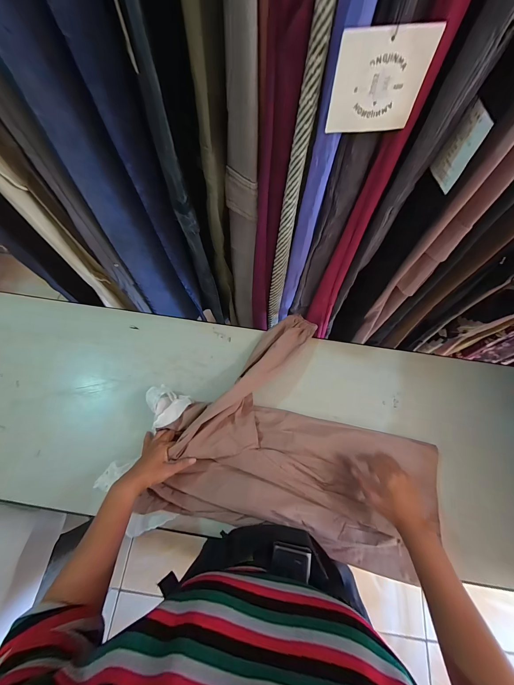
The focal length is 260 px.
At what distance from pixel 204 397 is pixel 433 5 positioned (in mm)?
630

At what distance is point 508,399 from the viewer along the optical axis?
2.041 feet

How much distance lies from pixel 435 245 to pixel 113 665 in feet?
2.089

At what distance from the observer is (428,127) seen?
30.4 cm

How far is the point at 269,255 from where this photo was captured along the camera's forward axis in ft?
1.678

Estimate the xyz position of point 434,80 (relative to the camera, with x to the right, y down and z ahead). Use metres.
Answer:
(0.189, -0.278, 0.275)

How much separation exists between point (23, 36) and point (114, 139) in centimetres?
10.9

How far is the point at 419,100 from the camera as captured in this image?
0.288 metres

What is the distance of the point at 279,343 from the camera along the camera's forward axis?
606mm

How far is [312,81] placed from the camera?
0.275 meters

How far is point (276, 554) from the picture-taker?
36.5cm

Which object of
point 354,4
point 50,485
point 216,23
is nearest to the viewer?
point 354,4

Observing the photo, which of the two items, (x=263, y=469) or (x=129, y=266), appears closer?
(x=263, y=469)

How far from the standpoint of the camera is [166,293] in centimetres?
74.4

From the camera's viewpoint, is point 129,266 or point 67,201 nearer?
point 67,201

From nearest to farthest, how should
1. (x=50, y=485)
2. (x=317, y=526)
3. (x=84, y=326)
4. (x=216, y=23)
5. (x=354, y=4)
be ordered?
(x=354, y=4), (x=216, y=23), (x=317, y=526), (x=50, y=485), (x=84, y=326)

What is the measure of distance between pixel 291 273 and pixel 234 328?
0.695 feet

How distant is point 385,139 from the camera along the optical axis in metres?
0.331

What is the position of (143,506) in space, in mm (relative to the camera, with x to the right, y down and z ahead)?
(-209, 301, 476)

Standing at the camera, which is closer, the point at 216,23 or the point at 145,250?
the point at 216,23

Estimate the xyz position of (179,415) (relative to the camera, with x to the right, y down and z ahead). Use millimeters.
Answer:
(-159, 150, 534)

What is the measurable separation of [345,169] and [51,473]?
790mm

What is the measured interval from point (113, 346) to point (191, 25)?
58.6cm
